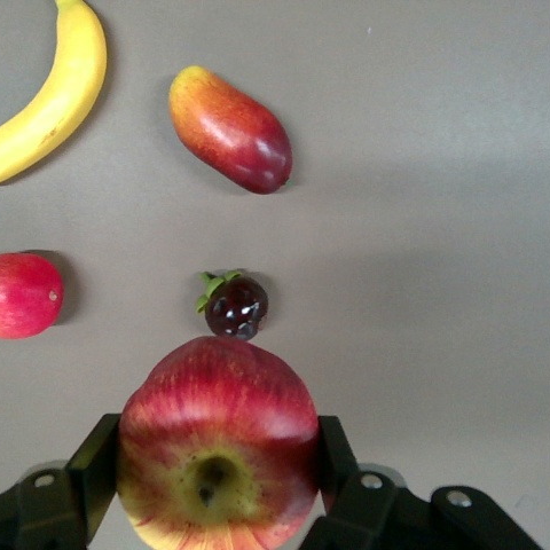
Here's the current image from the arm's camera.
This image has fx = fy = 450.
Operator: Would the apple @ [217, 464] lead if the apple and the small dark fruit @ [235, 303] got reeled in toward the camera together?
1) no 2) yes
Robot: 2
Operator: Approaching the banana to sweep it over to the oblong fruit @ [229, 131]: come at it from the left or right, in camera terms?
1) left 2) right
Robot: 1
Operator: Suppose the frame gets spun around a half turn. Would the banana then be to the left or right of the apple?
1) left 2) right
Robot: 2
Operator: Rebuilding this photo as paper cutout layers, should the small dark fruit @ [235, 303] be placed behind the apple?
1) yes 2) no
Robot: 1
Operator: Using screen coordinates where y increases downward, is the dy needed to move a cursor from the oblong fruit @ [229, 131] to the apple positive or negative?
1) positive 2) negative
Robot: 1
